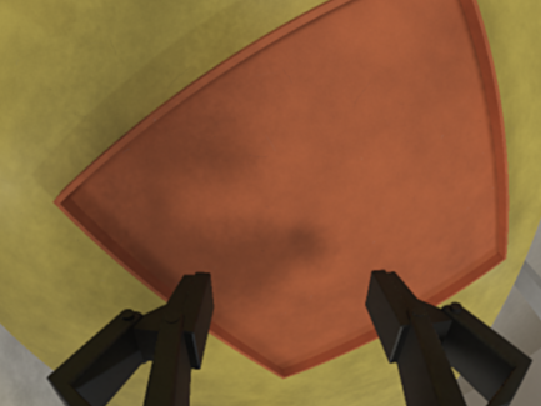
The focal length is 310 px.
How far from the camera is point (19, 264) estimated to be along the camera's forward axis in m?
0.210

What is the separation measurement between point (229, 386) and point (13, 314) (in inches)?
11.31

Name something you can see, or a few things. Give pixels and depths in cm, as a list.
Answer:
- tray (317, 170): 19.9 cm

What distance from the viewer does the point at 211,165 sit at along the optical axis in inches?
7.34

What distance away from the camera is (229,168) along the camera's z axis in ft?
0.620

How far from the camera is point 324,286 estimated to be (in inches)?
10.35

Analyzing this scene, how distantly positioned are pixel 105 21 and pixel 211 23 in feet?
0.198

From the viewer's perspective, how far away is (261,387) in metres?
0.375

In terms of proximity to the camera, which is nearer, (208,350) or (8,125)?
(8,125)

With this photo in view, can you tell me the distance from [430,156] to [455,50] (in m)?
0.080

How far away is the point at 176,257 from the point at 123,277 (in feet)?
0.186

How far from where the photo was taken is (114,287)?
0.777ft

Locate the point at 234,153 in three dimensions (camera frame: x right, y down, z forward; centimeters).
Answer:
(-2.2, -3.0, 18.4)

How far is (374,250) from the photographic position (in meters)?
0.248

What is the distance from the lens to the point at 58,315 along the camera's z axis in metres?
0.251

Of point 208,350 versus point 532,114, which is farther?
point 208,350

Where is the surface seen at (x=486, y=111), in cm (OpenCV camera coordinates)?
(16.7, -6.9, 19.0)
